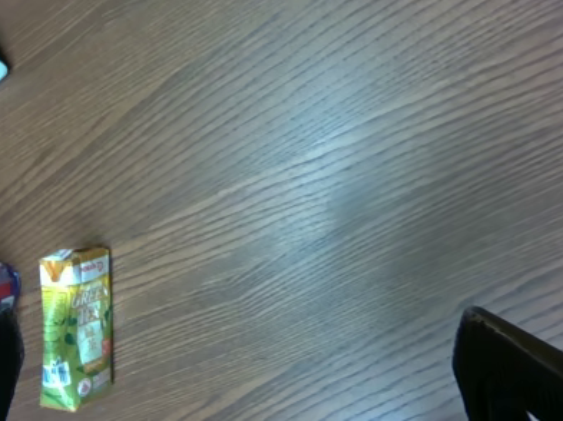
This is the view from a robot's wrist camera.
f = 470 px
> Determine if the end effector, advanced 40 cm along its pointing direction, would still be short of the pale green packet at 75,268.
no
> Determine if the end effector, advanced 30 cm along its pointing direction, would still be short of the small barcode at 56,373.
no
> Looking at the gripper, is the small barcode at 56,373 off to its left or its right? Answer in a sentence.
The small barcode at 56,373 lies to the gripper's left.
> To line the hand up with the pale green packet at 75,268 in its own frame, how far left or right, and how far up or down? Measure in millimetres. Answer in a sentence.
The alignment correction needed for the pale green packet at 75,268 in the gripper's frame is 140 mm to the left and 180 mm down.
